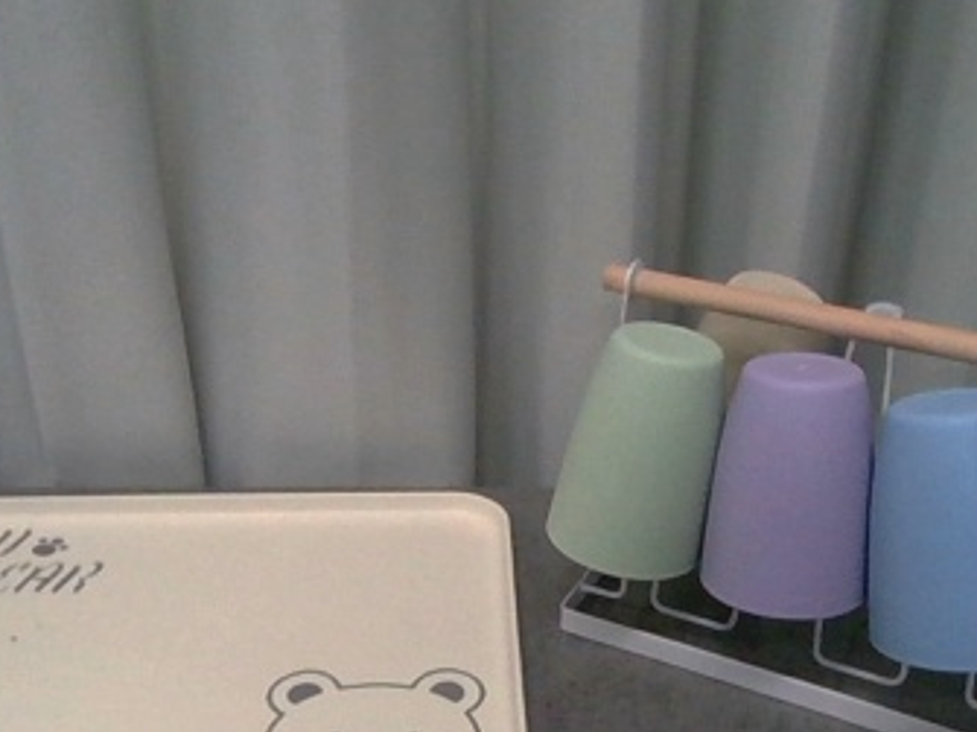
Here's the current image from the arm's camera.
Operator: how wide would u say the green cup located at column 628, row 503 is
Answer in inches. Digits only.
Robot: 2.7
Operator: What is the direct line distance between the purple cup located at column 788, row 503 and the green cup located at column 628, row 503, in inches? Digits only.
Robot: 3.0
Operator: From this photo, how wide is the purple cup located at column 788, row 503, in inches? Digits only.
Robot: 2.7
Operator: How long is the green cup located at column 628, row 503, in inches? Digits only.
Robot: 4.9
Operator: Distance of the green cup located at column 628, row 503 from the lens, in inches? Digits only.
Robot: 21.9
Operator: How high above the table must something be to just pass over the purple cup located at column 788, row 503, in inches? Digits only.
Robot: 6.4
